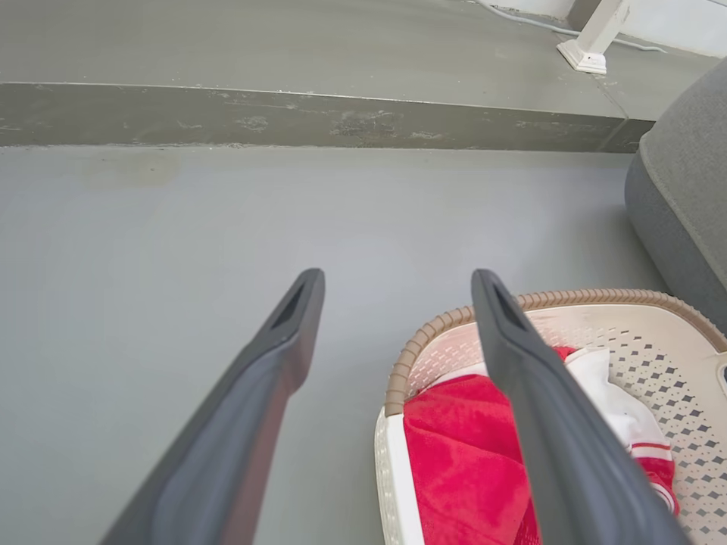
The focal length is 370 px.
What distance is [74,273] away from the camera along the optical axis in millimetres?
336

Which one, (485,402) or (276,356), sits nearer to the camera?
(276,356)

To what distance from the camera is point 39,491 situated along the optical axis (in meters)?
0.258

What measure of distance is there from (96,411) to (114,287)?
0.106m

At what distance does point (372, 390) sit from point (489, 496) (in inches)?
5.03

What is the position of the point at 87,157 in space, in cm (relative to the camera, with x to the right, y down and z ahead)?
(-29.2, -12.2, 39.7)

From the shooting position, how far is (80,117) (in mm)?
377

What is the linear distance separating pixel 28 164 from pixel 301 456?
39.7 centimetres

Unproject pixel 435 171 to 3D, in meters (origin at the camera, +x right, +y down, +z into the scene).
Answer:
(0.097, -0.137, 0.494)

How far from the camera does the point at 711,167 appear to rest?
13.79 inches

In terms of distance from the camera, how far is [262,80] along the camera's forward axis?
40.2cm

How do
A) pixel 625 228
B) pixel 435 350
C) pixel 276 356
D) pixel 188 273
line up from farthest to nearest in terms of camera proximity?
1. pixel 625 228
2. pixel 188 273
3. pixel 435 350
4. pixel 276 356

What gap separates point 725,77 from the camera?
33.9cm

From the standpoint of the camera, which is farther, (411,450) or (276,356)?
(411,450)

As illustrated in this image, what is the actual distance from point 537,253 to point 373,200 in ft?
0.712

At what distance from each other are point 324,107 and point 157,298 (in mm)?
267

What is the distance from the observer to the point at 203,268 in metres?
0.362

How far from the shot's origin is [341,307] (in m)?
0.369

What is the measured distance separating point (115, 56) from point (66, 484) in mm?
388

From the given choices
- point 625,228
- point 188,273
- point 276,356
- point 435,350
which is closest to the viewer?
point 276,356

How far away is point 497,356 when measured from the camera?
0.086 m

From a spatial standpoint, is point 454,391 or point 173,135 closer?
point 454,391

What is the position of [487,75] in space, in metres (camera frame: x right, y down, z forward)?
(0.177, -0.282, 0.510)
